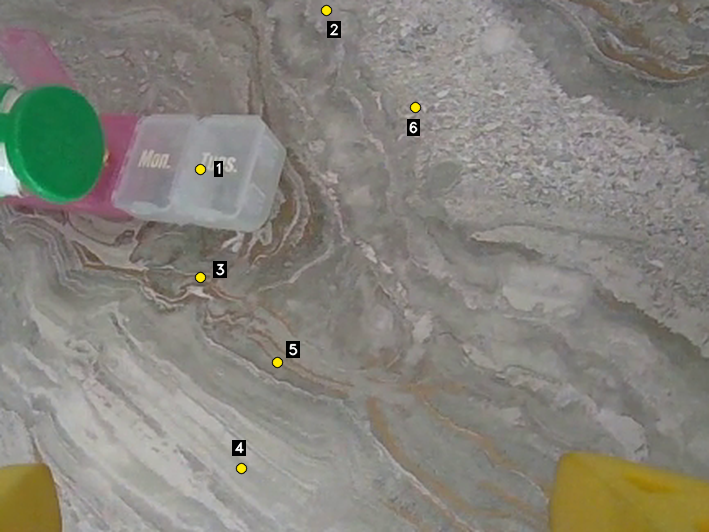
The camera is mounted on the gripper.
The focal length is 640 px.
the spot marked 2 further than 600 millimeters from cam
No

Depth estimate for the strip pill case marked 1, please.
Around 221 millimeters

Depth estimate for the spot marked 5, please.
Around 213 millimeters

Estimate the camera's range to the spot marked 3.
Around 235 millimeters

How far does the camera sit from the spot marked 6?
Around 229 millimeters

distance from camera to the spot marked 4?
Around 205 millimeters

